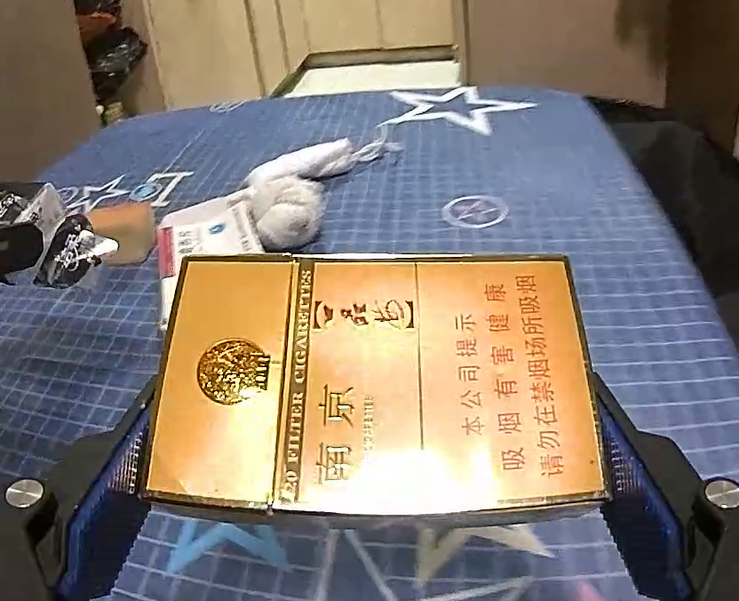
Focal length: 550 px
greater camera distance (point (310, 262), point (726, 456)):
point (726, 456)
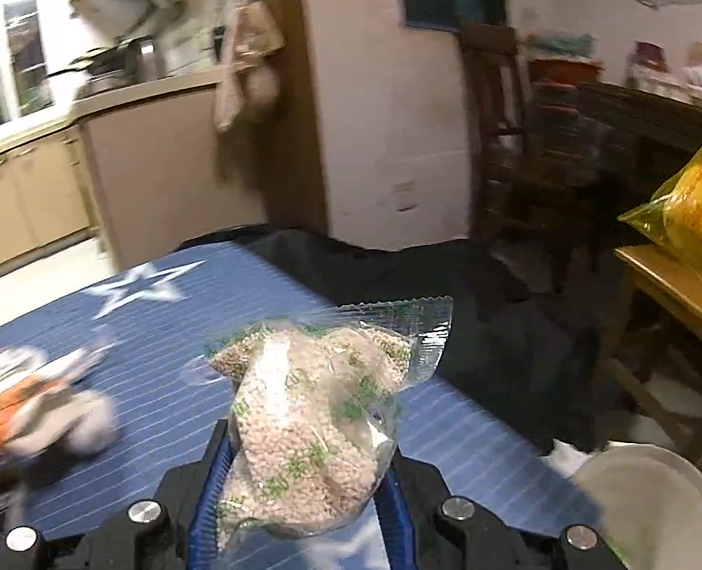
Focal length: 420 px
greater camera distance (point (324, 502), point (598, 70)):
point (598, 70)
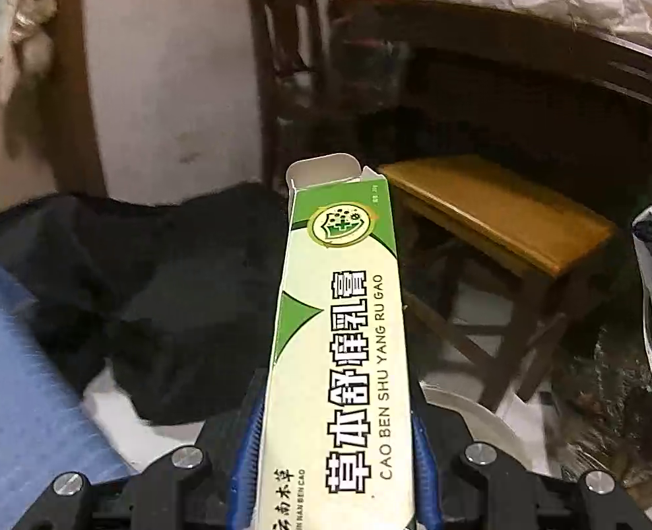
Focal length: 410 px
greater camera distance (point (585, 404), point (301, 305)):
point (585, 404)
